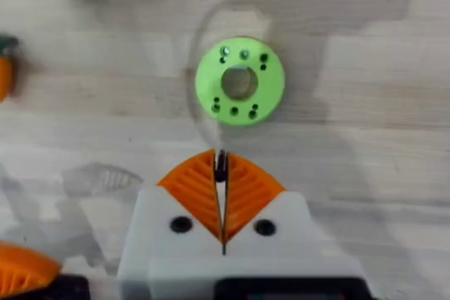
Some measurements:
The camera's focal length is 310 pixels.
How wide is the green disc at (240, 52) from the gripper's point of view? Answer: Approximately 89 millimetres.
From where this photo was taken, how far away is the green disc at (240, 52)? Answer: It's roughly 297 millimetres from the lens.
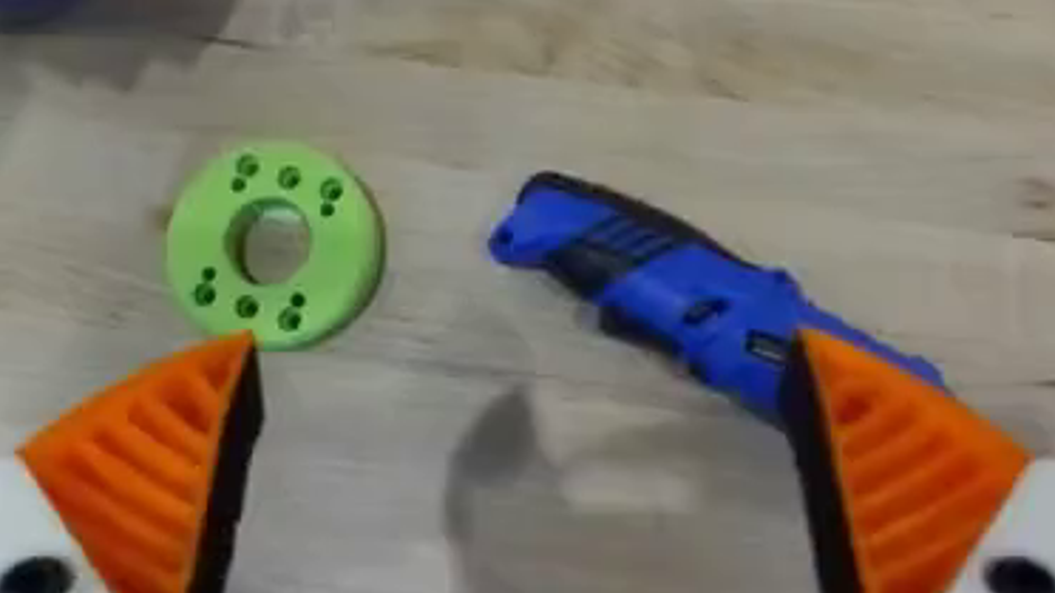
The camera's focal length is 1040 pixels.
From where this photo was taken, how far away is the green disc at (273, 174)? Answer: It's roughly 440 millimetres from the lens.
